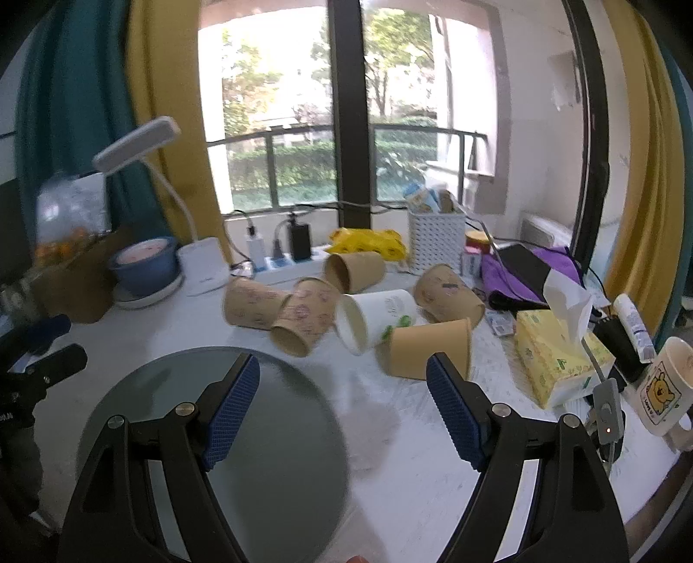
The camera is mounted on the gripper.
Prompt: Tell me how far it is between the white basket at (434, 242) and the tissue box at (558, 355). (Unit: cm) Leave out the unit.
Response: 28.6

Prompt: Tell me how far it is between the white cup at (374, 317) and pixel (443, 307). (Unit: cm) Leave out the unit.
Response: 9.4

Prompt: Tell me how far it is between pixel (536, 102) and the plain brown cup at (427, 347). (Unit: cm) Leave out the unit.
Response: 239.0

